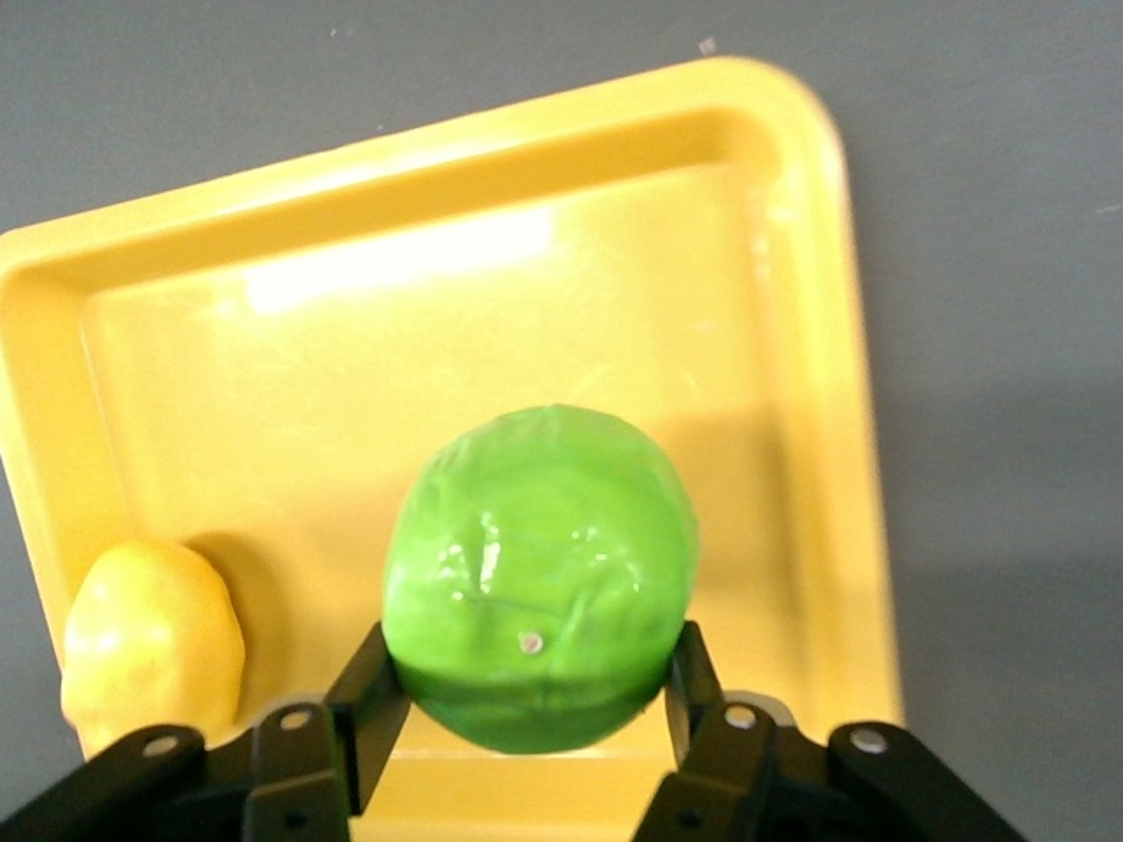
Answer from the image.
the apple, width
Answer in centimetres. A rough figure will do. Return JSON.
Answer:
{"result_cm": 6}
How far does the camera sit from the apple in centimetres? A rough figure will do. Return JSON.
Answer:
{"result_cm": 12}
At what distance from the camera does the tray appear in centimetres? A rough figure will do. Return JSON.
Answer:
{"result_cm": 25}
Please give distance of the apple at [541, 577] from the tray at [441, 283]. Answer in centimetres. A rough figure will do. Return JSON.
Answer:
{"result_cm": 16}
